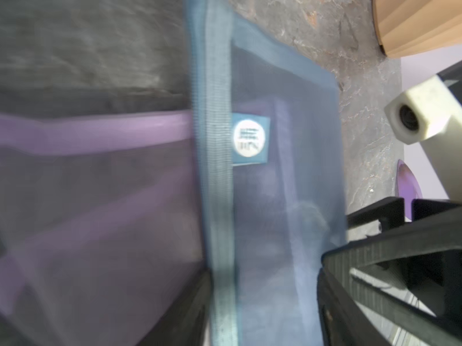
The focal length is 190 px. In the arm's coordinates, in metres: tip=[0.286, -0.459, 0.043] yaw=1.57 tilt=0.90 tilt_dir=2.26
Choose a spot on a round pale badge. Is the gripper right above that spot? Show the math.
Round pale badge: at (249, 135)
Going straight down, the gripper lands at: (236, 268)
Gap right in the image ≈ 0.004 m
Gap up in the image ≈ 0.070 m
Image right, in the arm's axes = (cos(yaw), sin(yaw)) = (cos(1.57), sin(1.57)) = (0.001, 1.000)
Image up, in the arm's axes = (-sin(yaw), cos(yaw)) = (-1.000, 0.001)
Move = gap right × image right + gap up × image up = 0.004 × (0.001, 1.000) + 0.070 × (-1.000, 0.001) = (-0.070, 0.004) m
New position = tip + move = (0.286, -0.459) + (-0.070, 0.004) = (0.216, -0.455) m
Distance to move = √((-0.070)² + 0.004²) = 0.070 m
Lined up (within 0.02 m)? 0.070 ≥ 0.02, so no
